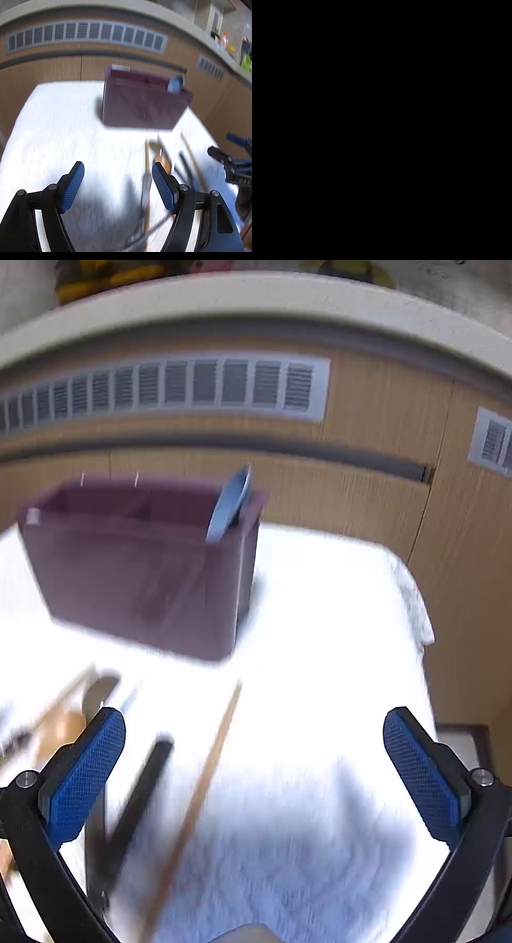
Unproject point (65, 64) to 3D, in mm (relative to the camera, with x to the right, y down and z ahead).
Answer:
(-198, -212, 326)

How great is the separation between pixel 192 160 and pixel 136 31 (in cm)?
41.2

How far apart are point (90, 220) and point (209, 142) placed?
0.358 metres

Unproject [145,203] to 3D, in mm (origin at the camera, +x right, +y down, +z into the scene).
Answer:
(31, 114, 148)

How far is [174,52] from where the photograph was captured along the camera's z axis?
382mm

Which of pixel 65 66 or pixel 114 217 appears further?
pixel 65 66

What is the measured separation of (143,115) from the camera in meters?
0.233

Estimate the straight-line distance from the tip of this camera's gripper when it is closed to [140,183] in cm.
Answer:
7.4

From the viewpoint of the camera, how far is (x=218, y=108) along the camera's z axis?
64.9 centimetres

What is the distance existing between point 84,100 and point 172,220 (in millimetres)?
330

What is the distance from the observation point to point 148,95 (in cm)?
20.0

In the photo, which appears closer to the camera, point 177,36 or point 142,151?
point 142,151

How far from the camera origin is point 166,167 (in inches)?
7.89

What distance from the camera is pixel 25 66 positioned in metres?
0.266

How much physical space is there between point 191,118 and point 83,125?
1.113 ft

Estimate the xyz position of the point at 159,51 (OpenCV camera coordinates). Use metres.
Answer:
(0.129, -0.279, 0.371)

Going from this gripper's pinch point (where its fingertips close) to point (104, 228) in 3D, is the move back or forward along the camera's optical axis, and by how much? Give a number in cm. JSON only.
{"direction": "back", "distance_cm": 1.9}

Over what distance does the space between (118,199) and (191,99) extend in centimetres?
23.1

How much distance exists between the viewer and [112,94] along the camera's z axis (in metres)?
0.190

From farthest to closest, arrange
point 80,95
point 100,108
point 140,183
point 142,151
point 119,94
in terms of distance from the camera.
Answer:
point 80,95 > point 100,108 > point 142,151 > point 119,94 > point 140,183

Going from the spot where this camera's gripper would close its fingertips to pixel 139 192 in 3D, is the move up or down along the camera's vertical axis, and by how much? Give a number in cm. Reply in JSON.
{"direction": "down", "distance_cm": 6.0}

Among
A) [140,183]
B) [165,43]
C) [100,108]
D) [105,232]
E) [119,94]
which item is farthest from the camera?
[165,43]

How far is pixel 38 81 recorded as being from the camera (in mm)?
327

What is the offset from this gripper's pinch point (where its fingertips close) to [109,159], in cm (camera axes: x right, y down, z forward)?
(-1.7, 1.6, 6.3)

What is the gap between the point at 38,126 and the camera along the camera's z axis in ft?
0.656

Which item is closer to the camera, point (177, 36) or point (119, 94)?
point (119, 94)

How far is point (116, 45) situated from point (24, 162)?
405 mm
